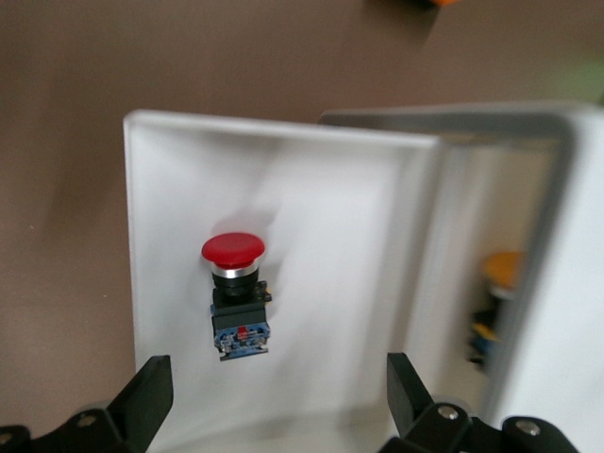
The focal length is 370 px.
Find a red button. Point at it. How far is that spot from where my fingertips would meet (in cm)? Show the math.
Where the fingertips would meet: pixel (280, 360), depth: about 16.4 cm
Red button: pixel (231, 250), depth: about 21.0 cm
Forward = object depth - fingertip depth = 21.0 - 16.4 = 4.6 cm
Right of the fingertips: about -3.1 cm
Down from the fingertips: about -4.7 cm
Straight-line distance = sqrt(forward^2 + right^2 + down^2) = sqrt(4.6^2 + (-3.1)^2 + (-4.7)^2) = 7.3 cm
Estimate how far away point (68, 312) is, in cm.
38.5
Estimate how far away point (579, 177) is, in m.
0.12
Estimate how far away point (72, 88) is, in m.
0.32
